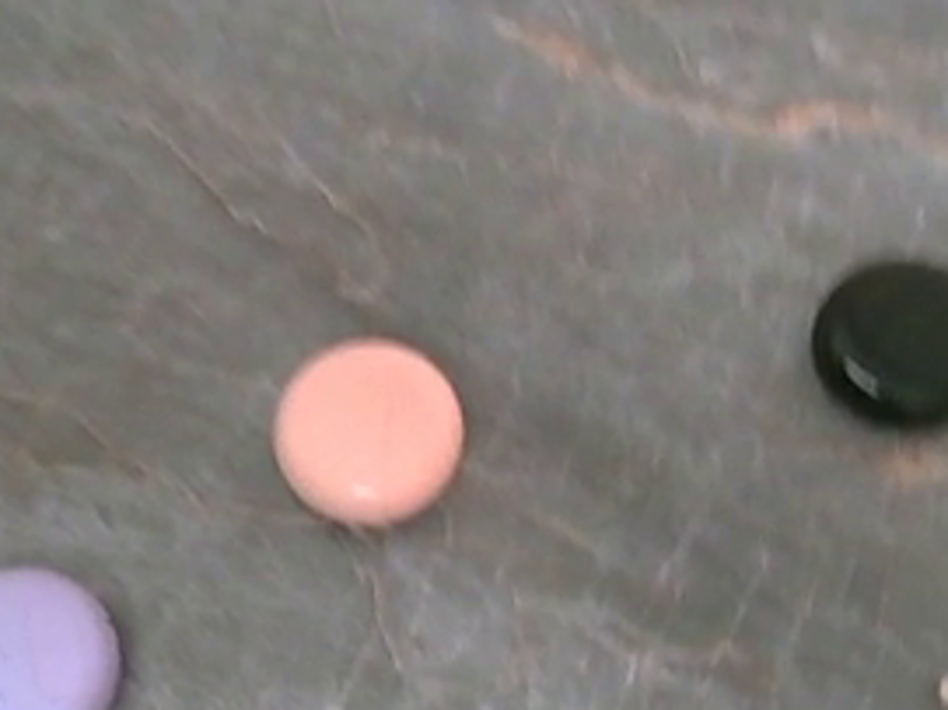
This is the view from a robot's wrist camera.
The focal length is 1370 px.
> Work out how far the black disc @ column 907, row 341 is from the camera's viewpoint. A rough figure will do. Don't use digits.
thirty-six centimetres
> Tell me if the round pink disc @ column 369, row 428 is wider than 3.5 centimetres.
yes
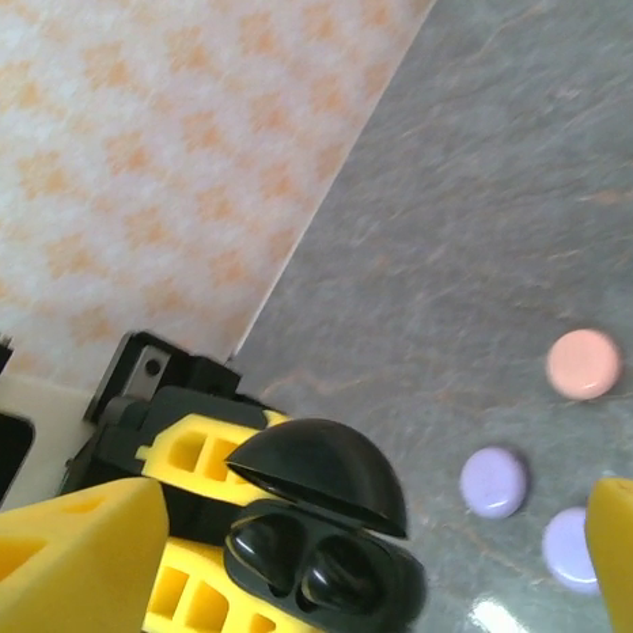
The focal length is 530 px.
> Work out how far the black earbud @ column 338, row 579 is from the camera's viewpoint. A rough figure will do. Don't use digits.
eleven centimetres
> Tell me if the pale pink disc @ column 583, row 362 is wider than 2.3 centimetres.
yes
